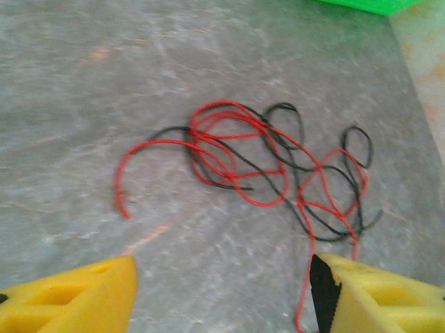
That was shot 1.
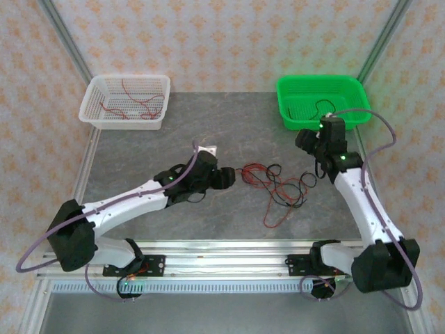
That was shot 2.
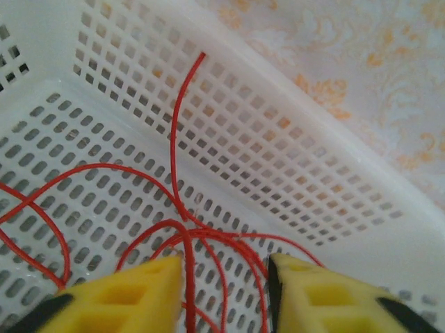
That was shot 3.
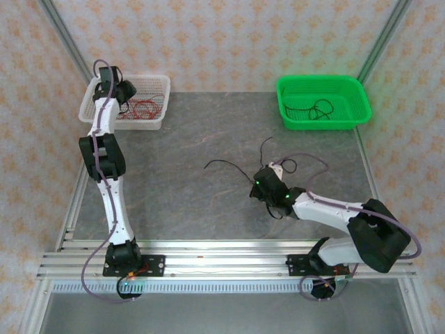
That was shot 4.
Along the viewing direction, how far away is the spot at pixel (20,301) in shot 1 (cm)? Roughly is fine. About 6 centimeters from the camera.
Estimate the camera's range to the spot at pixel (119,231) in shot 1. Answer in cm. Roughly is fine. About 22 centimeters from the camera.
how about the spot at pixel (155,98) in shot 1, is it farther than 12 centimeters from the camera Yes.
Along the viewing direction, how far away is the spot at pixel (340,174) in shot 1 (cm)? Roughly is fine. Around 36 centimeters.
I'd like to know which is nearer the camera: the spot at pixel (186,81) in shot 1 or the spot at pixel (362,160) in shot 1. The spot at pixel (186,81) in shot 1 is closer to the camera.
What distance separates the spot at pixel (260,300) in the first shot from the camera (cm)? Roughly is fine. Its depth is about 26 centimeters.
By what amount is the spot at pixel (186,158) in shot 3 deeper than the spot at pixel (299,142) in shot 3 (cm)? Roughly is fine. Around 4 centimeters deeper.
